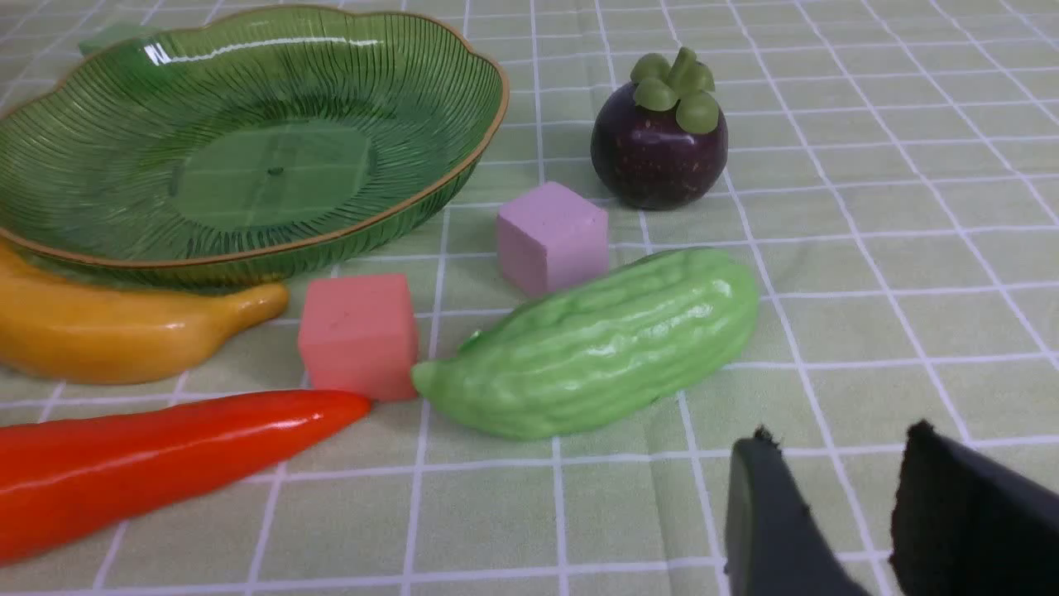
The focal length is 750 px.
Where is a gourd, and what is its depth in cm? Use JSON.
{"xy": [619, 340], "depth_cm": 25.0}
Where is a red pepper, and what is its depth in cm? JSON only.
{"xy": [93, 470], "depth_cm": 23.9}
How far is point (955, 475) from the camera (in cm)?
9.9
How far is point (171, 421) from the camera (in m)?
0.255
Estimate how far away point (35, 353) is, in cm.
28.8
